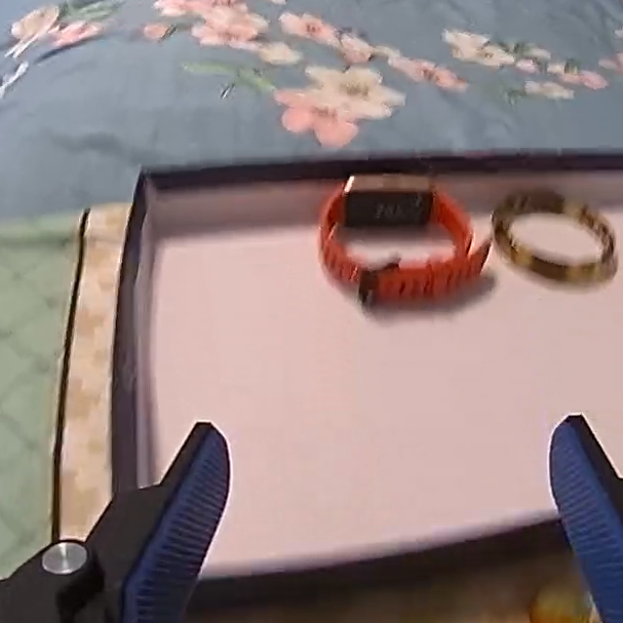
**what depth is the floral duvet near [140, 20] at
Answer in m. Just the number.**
0.609

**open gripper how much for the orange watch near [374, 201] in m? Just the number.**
0.068

